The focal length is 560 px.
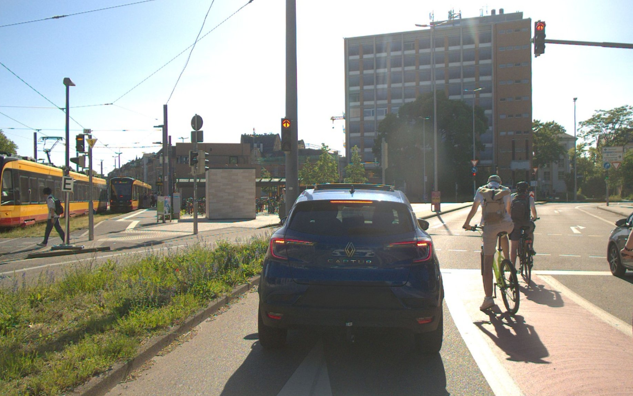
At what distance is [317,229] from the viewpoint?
5.08 metres

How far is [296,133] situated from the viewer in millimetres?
14375

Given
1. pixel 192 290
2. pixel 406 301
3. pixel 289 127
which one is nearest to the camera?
pixel 406 301

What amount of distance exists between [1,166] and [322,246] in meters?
24.2

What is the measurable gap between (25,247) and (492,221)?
52.1 feet

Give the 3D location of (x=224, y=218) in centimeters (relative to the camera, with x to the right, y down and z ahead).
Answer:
(-534, 115, 3224)

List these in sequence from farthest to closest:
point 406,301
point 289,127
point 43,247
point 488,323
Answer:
1. point 43,247
2. point 289,127
3. point 488,323
4. point 406,301

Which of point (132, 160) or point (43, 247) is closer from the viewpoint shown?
point (43, 247)

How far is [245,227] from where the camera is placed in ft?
83.9

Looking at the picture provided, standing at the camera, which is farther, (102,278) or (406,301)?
(102,278)

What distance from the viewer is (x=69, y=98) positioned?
1600cm

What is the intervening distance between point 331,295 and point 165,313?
2.27 meters

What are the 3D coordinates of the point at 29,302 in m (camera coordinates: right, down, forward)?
(-3.33, 1.15, 6.51)

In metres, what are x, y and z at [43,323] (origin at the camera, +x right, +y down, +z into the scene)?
(-2.90, 1.27, 5.96)

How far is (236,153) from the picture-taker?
70038 mm

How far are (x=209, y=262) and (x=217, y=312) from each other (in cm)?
258

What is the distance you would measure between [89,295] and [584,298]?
697 cm

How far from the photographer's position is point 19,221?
25830 mm

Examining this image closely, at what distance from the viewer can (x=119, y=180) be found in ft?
180

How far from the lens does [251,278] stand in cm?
916

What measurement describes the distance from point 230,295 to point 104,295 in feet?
5.42

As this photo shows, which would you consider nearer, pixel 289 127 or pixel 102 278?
pixel 102 278

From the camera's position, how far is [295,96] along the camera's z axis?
47.1 feet
